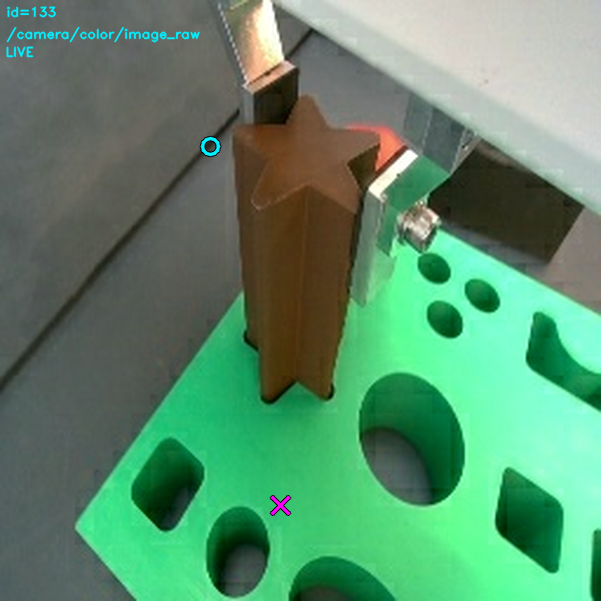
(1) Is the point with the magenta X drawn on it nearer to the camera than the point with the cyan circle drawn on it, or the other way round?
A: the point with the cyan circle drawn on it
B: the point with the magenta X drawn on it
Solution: B
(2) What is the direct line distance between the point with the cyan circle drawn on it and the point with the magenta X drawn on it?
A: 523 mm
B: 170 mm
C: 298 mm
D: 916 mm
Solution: C
